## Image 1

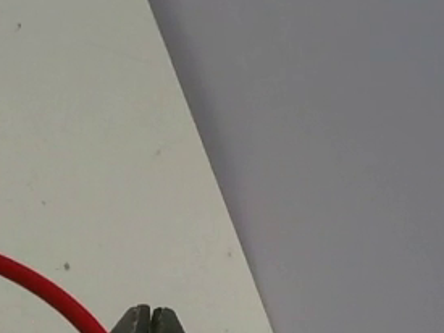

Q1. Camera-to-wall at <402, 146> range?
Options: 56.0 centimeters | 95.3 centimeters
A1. 56.0 centimeters

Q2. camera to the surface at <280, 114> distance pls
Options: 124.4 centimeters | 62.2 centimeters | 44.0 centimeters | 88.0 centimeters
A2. 62.2 centimeters

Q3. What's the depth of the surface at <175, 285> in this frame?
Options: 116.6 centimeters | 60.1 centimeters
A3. 60.1 centimeters

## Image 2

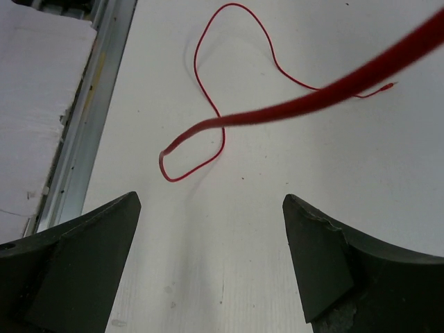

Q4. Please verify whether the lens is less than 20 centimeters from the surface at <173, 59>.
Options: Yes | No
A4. No

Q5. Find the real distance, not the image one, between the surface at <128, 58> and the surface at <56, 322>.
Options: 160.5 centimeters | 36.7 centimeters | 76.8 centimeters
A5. 36.7 centimeters

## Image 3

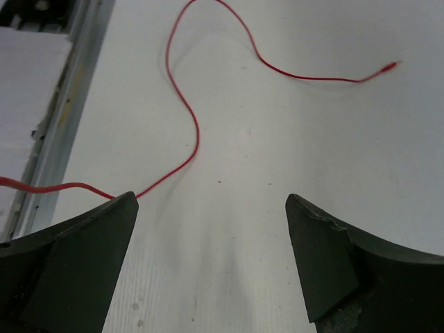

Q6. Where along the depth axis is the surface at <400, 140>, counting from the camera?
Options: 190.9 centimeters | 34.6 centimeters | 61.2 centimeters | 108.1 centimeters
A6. 34.6 centimeters

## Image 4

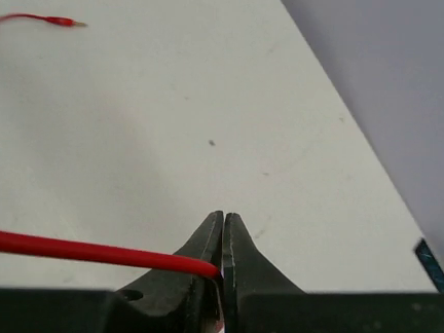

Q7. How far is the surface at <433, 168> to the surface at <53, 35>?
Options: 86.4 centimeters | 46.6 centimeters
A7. 46.6 centimeters

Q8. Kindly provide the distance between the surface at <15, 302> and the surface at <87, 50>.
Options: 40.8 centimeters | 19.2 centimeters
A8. 40.8 centimeters

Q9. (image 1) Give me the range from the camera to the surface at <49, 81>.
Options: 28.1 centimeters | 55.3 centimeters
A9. 55.3 centimeters

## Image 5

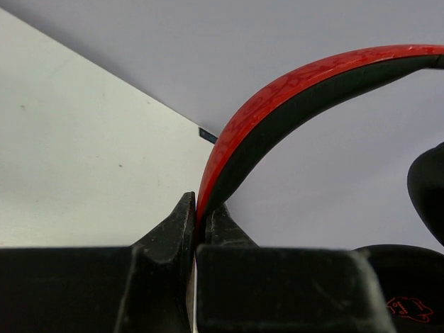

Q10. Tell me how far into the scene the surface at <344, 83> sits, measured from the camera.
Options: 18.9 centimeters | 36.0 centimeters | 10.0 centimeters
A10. 10.0 centimeters

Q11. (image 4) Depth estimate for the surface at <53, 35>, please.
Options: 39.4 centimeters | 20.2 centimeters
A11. 39.4 centimeters

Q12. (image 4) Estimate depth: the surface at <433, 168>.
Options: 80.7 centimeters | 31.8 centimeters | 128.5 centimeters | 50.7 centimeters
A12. 50.7 centimeters

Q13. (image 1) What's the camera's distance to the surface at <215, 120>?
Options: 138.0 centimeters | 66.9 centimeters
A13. 66.9 centimeters

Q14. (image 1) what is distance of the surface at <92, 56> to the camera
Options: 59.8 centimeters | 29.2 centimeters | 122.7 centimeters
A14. 59.8 centimeters

